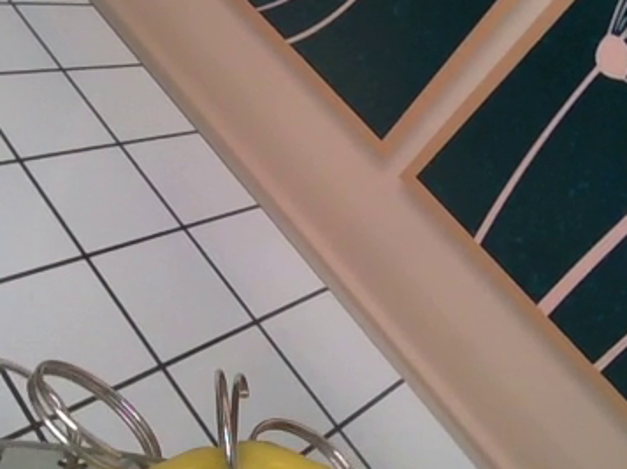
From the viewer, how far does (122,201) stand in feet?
1.792

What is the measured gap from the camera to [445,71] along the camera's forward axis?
22.23 inches

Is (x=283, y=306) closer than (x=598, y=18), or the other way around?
(x=598, y=18)

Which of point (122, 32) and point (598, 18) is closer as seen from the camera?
point (598, 18)

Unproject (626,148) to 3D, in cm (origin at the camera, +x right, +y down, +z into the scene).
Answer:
(21.1, -5.9, 50.4)

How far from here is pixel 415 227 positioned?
60.8 centimetres

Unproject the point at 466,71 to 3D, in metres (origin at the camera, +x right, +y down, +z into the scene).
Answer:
(0.116, -0.126, 0.555)

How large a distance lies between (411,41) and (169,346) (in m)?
0.311

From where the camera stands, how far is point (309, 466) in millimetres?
83

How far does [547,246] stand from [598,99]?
0.113 metres

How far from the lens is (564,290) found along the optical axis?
54.8cm

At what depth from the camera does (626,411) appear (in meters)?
0.541

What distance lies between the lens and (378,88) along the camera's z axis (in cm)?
60.1

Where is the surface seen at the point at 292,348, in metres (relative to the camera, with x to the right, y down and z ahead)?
(-0.017, 0.089, 0.543)

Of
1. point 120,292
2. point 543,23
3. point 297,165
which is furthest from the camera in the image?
point 297,165

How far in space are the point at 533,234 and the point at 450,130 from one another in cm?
10.2

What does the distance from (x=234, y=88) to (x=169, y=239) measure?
0.211 meters

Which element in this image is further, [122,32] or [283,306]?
[122,32]

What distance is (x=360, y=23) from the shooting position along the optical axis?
597 millimetres

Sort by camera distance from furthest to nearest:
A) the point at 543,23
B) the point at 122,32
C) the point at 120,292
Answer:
the point at 122,32 → the point at 543,23 → the point at 120,292

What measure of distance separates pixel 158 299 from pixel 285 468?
43.2cm

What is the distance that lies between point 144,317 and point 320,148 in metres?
0.249

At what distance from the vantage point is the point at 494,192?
22.13 inches
